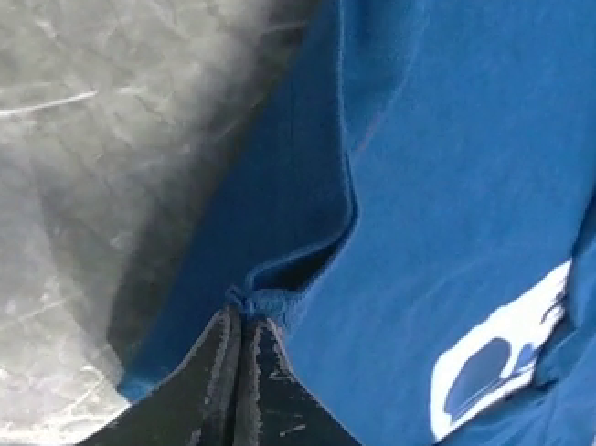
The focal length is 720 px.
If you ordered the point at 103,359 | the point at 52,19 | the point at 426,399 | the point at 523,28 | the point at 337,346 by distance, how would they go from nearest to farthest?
the point at 52,19 → the point at 103,359 → the point at 523,28 → the point at 337,346 → the point at 426,399

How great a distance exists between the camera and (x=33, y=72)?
0.531ft

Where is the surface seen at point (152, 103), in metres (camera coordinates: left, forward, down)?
(0.038, 0.186, -0.031)

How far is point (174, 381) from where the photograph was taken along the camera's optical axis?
0.10 meters

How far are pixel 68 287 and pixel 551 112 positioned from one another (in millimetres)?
211

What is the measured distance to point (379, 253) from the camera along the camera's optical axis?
0.29 metres

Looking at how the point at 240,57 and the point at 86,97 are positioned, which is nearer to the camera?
the point at 86,97

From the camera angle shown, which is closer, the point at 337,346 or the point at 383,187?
the point at 383,187

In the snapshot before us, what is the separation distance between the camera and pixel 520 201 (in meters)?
0.34

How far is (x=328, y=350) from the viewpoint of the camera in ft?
1.00

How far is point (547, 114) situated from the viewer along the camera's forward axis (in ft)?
1.00

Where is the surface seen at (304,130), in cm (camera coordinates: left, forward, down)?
(-0.2, 20.1, -2.6)

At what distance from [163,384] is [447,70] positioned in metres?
0.18

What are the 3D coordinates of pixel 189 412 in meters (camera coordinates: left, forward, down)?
(0.014, 0.091, 0.024)

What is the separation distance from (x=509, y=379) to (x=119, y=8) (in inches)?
15.20

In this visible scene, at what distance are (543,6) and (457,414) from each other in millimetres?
277

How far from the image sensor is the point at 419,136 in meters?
0.26

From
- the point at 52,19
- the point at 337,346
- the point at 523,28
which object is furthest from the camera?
the point at 337,346

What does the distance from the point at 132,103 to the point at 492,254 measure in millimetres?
220

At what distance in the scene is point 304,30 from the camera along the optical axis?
0.20m

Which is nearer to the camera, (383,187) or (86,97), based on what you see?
(86,97)

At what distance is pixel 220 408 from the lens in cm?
9.3

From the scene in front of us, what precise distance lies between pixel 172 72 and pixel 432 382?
0.891 feet
